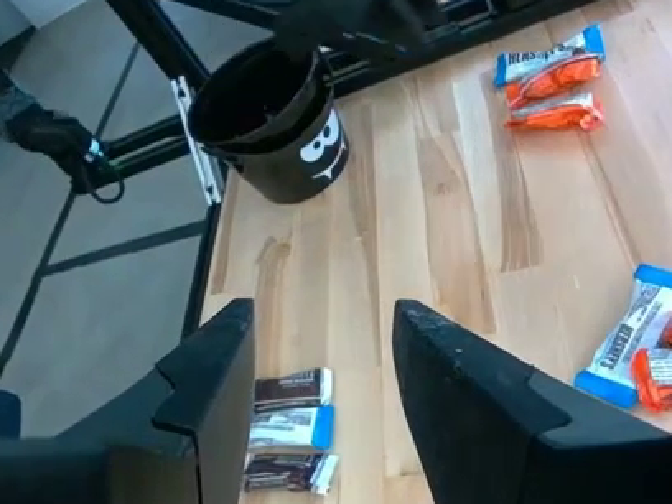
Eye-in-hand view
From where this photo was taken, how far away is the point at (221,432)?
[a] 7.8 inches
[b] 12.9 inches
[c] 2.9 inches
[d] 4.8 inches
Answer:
c
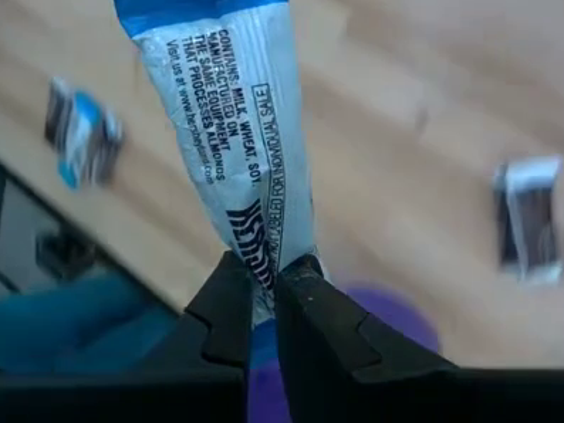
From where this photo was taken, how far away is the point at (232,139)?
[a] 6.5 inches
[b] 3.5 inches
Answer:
b
